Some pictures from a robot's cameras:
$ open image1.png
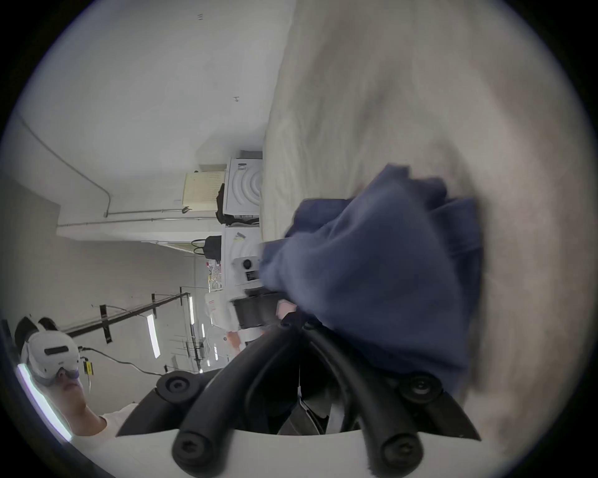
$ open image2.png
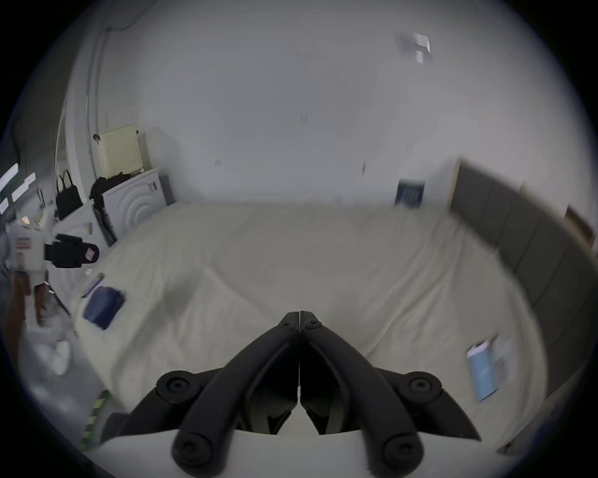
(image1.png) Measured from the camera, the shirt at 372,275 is 8 cm away.
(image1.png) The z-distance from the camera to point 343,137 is 18 cm.
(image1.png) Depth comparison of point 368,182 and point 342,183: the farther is point 342,183.
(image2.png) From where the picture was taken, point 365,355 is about 33 cm away.
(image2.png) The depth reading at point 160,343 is 30 cm.
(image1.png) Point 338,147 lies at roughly 19 cm from the camera.
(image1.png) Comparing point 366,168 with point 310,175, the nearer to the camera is point 366,168.
